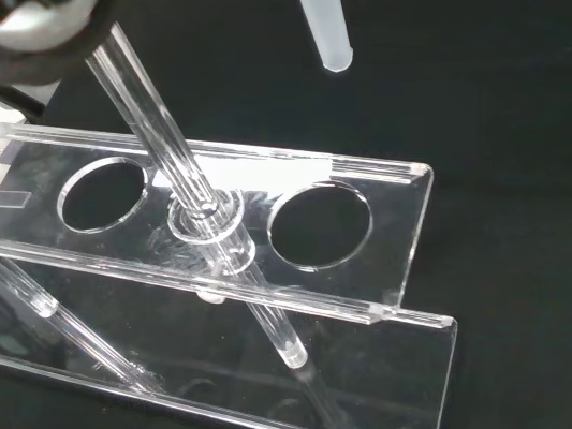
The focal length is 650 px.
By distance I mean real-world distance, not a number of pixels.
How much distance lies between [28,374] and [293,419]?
208mm

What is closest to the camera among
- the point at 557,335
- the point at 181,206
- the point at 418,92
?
the point at 181,206

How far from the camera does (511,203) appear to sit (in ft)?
1.530

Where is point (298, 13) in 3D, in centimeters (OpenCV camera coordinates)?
(1.3, -20.5, 66.4)

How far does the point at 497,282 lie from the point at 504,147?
0.391ft

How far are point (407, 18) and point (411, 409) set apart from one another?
14.80 inches

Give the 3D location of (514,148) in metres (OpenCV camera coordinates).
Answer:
(0.174, -0.050, 0.494)

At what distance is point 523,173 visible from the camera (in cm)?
47.9

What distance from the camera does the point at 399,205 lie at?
26.9 cm

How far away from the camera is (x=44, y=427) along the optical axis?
46.2 centimetres

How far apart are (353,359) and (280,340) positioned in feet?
0.179

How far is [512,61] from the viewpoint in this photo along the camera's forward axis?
1.796 ft

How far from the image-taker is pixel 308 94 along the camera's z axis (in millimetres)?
589

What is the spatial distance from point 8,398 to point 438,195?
1.135 ft

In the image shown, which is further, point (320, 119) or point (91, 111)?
point (91, 111)

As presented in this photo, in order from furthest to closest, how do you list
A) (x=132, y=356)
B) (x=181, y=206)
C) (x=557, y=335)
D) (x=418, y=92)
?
(x=418, y=92) → (x=132, y=356) → (x=557, y=335) → (x=181, y=206)

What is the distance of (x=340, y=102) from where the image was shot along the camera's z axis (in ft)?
1.881

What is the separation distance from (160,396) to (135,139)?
0.635 ft

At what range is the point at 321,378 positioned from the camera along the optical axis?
0.424 m

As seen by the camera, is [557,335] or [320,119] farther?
[320,119]

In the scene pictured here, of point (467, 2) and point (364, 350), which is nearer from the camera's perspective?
point (364, 350)

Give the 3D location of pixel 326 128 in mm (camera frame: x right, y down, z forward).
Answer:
(35, -74, 559)

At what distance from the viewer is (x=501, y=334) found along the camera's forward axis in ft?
1.351
